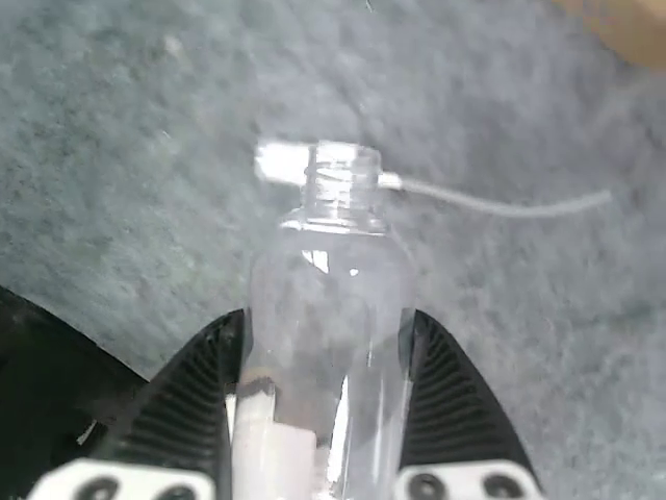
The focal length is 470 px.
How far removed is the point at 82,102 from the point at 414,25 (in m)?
0.141

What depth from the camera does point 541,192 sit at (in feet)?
0.704

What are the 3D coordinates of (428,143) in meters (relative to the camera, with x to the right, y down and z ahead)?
(0.037, -0.047, 0.206)

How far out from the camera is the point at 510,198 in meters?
0.216

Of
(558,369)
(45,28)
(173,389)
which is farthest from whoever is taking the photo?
(558,369)

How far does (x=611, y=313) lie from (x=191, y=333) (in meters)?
0.215

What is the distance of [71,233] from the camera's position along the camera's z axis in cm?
22.1

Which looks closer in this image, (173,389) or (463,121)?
(173,389)

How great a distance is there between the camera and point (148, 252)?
0.226 metres

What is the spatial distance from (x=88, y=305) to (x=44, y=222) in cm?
4.6

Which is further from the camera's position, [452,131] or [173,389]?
[452,131]

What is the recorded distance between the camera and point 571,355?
24.9 centimetres

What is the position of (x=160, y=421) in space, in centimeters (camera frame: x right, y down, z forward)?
(-3.5, 3.2, 9.0)

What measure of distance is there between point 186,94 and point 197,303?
10.1cm

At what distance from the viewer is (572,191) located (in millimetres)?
215

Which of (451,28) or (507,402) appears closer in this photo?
(451,28)

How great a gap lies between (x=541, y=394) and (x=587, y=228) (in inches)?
3.82

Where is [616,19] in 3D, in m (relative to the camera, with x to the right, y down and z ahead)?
(0.100, -0.085, 0.172)

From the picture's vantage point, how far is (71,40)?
189mm

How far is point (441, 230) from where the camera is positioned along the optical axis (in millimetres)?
222

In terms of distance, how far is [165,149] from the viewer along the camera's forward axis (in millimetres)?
206

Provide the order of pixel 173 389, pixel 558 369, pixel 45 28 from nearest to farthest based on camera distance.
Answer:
1. pixel 173 389
2. pixel 45 28
3. pixel 558 369

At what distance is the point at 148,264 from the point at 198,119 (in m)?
0.075
